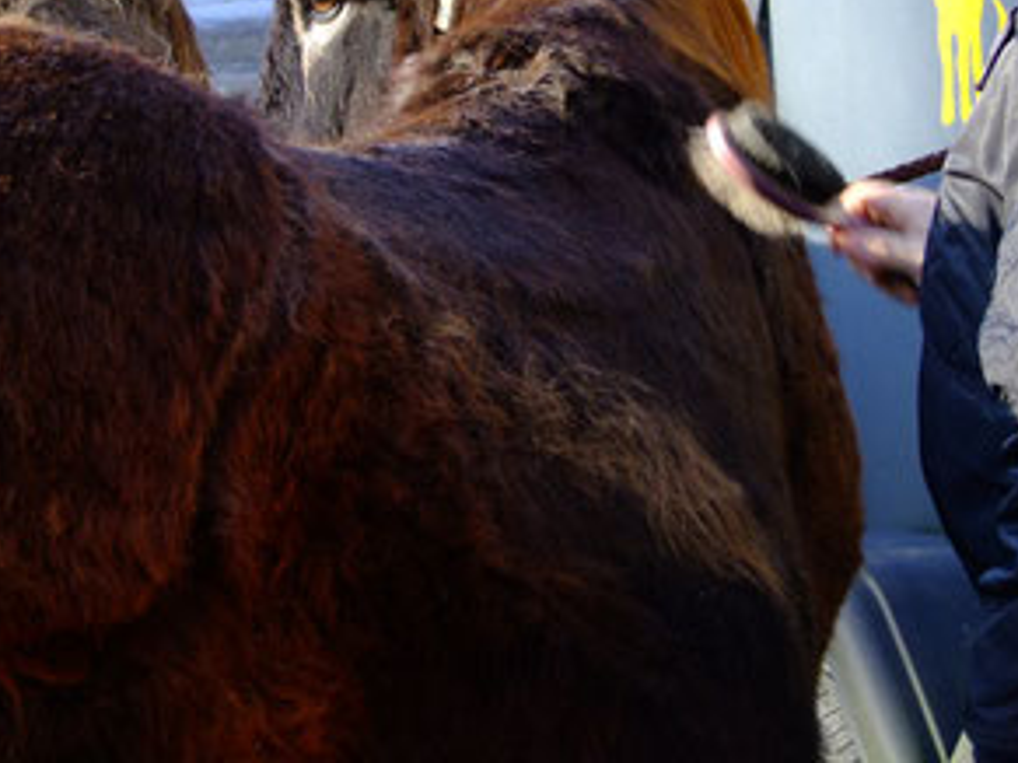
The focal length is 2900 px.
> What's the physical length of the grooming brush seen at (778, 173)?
19 centimetres
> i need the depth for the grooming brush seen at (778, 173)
224 centimetres
